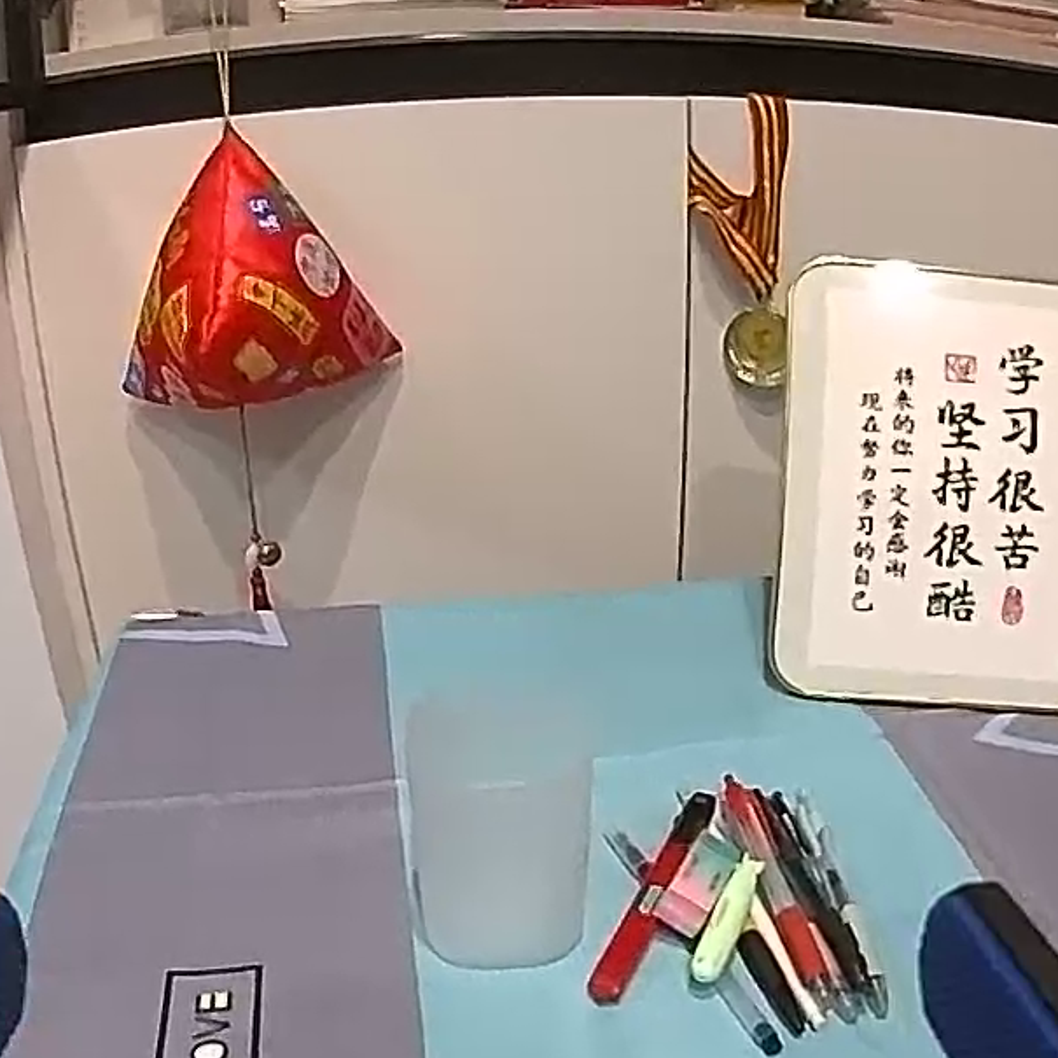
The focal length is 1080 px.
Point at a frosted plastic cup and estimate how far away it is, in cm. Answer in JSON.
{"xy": [515, 868], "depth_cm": 38.7}
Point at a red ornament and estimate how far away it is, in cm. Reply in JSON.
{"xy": [252, 308], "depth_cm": 66.7}
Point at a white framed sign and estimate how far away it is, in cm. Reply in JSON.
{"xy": [941, 403], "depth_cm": 55.3}
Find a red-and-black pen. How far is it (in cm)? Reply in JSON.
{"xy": [632, 939], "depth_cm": 40.8}
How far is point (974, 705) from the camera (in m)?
0.552
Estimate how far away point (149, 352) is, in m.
0.731
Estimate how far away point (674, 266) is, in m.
0.812
